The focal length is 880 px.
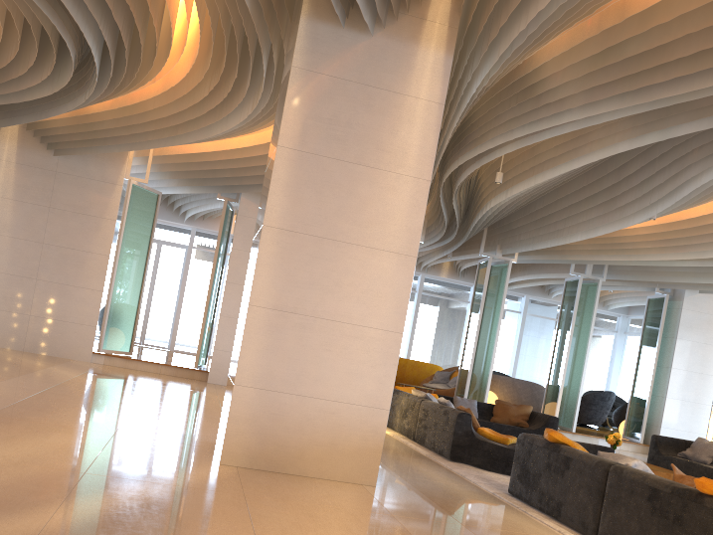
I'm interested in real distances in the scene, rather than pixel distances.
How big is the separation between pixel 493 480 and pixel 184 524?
4707 mm

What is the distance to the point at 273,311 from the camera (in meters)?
6.90

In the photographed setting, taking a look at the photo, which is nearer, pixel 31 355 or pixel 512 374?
pixel 31 355

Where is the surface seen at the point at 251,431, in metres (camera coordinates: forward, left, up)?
(6.81, 0.82, -1.27)

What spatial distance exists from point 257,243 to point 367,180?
104cm

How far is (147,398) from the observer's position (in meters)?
11.2

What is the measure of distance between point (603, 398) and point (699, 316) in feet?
12.9

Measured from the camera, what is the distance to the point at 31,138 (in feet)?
53.2

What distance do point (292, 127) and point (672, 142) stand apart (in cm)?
469

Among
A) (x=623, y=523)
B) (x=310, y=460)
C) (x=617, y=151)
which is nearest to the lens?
(x=623, y=523)

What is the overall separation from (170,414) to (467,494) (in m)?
3.84

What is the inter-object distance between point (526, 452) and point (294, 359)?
2.22 m

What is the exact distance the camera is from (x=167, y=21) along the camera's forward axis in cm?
1113

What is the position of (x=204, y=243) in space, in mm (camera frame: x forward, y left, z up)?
(23936, 4034, 621)

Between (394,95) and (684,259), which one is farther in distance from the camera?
(684,259)

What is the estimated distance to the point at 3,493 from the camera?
4562 mm

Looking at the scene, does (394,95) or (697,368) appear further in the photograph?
(697,368)

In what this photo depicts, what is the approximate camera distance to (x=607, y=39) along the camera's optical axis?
287 inches

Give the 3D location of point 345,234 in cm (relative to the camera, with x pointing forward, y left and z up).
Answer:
(703, 8, 26)

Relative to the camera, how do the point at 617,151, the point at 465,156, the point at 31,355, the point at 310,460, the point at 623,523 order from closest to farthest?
the point at 623,523 → the point at 310,460 → the point at 617,151 → the point at 465,156 → the point at 31,355

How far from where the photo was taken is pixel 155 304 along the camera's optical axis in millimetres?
23615

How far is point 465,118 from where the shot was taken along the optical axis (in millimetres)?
10438

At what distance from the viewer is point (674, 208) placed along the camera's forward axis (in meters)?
11.8
